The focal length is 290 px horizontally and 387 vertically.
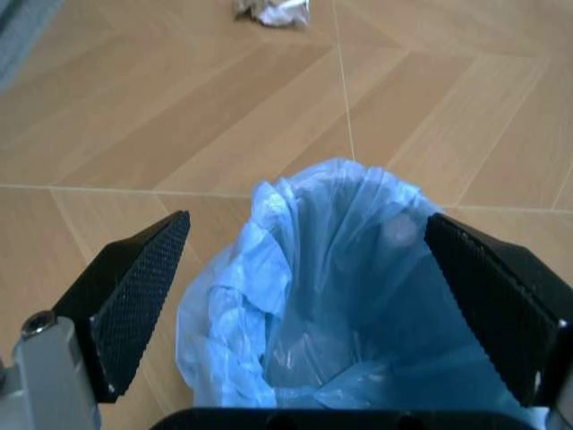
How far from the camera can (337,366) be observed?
40.8cm

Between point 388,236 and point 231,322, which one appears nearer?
point 231,322

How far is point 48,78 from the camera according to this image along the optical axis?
2.109 ft

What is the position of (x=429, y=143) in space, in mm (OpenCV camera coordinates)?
(316, -119, 624)

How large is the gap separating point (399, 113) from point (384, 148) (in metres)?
0.100

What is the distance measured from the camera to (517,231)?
0.538 meters

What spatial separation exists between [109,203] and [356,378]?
46.8 centimetres

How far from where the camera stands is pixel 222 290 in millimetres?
222

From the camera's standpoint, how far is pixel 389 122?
2.115 ft

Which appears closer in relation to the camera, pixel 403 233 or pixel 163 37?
pixel 403 233

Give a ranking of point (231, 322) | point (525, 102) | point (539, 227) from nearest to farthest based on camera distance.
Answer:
point (231, 322), point (539, 227), point (525, 102)

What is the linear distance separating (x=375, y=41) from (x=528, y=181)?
1.440 feet

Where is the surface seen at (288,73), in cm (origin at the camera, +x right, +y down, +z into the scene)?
(1.1, -25.9, 69.6)

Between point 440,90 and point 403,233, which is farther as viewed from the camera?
point 440,90

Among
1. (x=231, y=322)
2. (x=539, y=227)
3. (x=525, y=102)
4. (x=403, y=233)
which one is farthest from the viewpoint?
(x=525, y=102)

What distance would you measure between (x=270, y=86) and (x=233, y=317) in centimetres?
54.3

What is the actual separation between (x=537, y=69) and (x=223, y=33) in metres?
0.838

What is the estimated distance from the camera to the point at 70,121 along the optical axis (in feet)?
1.945

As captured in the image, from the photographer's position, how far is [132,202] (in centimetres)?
51.7

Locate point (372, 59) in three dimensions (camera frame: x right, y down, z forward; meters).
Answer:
(0.226, -0.303, 0.739)

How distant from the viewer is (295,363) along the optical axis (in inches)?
15.48

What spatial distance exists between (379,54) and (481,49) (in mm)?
297

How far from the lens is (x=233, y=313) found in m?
0.212
